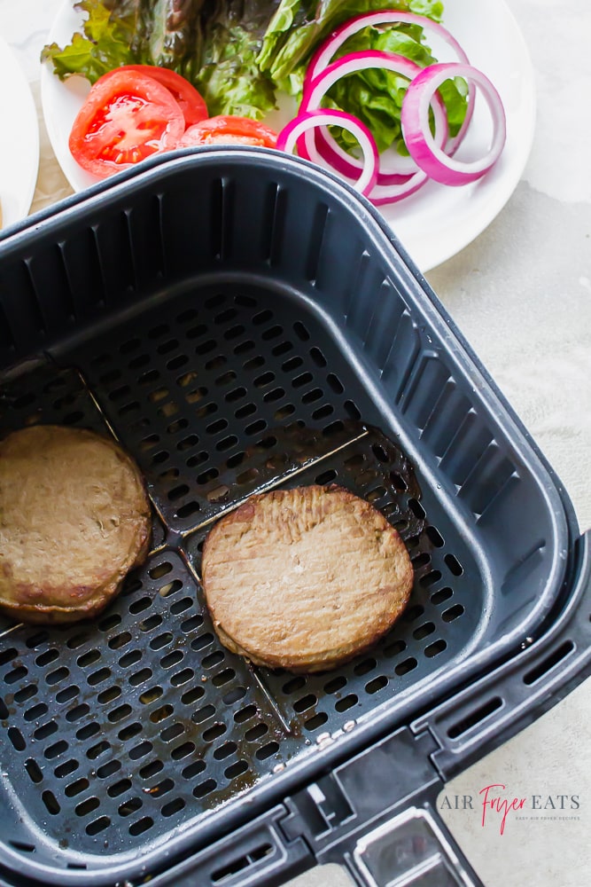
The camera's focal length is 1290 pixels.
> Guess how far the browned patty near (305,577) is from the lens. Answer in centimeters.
Approximately 57.5cm.
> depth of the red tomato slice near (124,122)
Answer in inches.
Approximately 25.9in.
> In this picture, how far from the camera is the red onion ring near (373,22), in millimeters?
Approximately 675mm.
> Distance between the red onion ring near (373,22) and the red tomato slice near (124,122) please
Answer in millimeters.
Approximately 141mm.
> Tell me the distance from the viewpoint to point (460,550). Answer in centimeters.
Approximately 57.8cm.
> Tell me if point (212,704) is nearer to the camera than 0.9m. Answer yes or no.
Yes.
